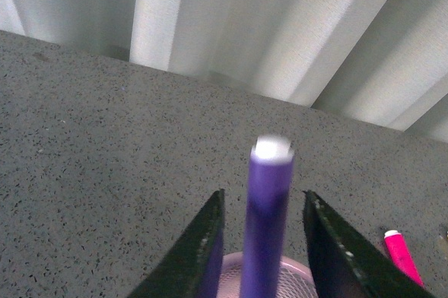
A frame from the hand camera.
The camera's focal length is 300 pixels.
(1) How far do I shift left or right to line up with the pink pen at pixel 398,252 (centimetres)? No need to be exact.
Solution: Right 14 centimeters
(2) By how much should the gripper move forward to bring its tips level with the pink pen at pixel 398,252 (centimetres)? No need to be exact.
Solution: 10 centimeters
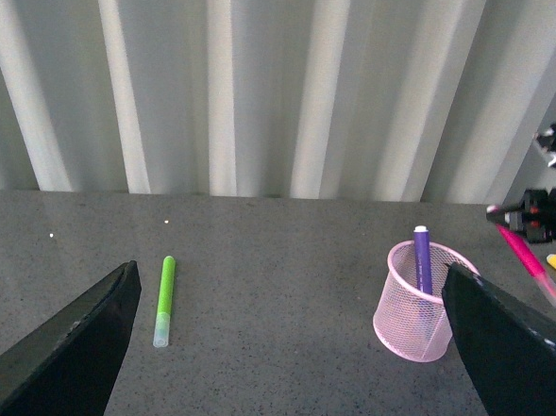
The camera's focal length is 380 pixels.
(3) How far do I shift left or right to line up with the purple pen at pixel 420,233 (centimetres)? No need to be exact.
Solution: Right 17 centimeters
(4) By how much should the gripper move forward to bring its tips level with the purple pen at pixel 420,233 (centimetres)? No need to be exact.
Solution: 25 centimeters
